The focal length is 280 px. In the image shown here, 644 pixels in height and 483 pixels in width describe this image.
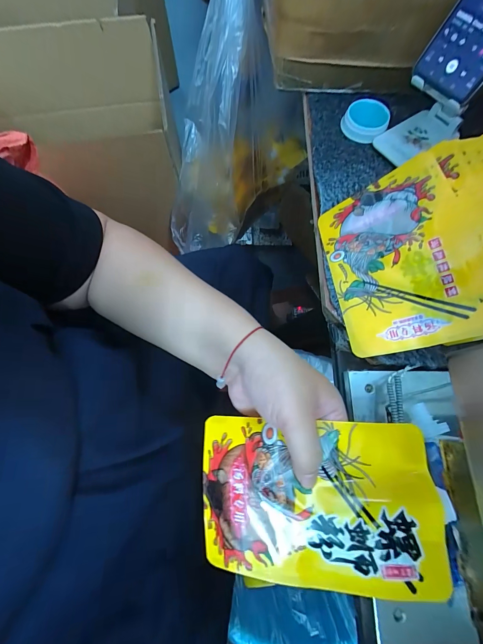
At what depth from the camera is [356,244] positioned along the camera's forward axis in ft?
1.03

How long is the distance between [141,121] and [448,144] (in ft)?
2.88

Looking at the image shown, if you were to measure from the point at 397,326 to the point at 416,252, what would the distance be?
3.01 inches

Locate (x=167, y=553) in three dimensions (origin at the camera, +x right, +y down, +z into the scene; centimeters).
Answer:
(-8.7, 27.4, 33.3)

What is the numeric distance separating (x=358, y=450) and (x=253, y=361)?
0.361ft

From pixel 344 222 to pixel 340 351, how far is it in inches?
5.78

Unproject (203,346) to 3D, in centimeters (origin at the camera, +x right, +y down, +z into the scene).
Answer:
(-3.3, 2.1, 24.7)

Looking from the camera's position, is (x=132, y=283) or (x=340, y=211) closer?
(x=132, y=283)

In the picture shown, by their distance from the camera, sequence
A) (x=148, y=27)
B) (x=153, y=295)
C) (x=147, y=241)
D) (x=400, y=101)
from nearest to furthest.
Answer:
(x=153, y=295) < (x=147, y=241) < (x=400, y=101) < (x=148, y=27)

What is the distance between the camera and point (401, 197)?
11.36 inches

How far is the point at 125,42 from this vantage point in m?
0.78

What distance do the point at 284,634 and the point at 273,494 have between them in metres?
0.28

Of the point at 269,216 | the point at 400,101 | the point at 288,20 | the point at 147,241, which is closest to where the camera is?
the point at 147,241

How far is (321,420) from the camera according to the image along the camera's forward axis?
23.2 cm

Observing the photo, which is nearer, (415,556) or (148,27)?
(415,556)

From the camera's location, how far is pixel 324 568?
0.670 feet

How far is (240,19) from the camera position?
0.45 m

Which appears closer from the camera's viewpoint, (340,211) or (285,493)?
(285,493)

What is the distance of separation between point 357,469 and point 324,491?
0.03 meters

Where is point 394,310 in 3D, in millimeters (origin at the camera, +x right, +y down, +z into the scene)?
(158, -11, 290)

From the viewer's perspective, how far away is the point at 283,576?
210 mm

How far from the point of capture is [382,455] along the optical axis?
0.727 feet

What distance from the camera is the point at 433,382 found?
0.29m
